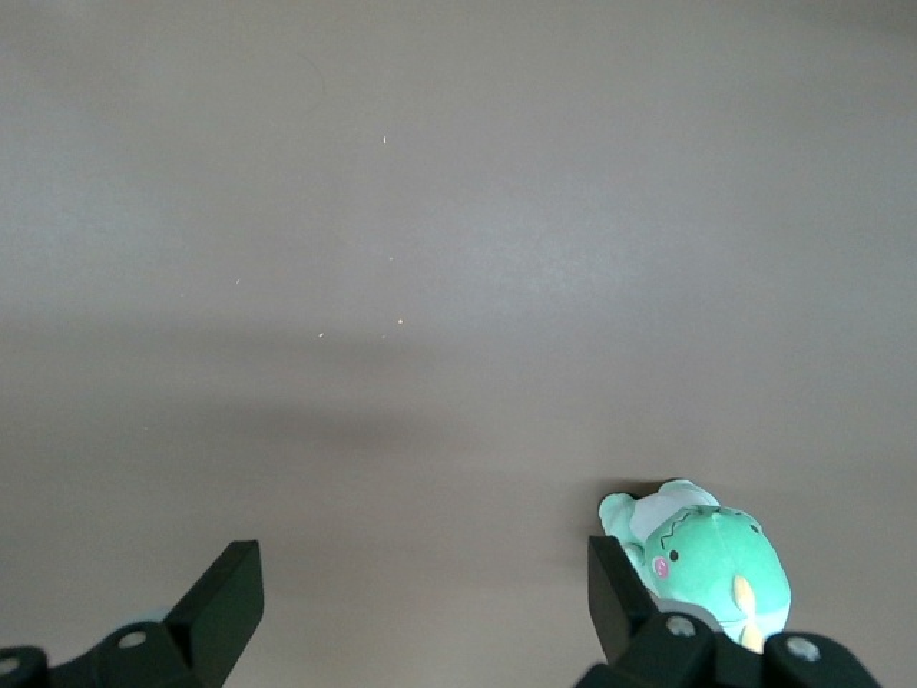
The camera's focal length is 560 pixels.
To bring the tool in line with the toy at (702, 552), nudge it right.
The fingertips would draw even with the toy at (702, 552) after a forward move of 0.235 meters.
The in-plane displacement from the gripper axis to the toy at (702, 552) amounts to 0.194 meters right and 0.123 meters down.
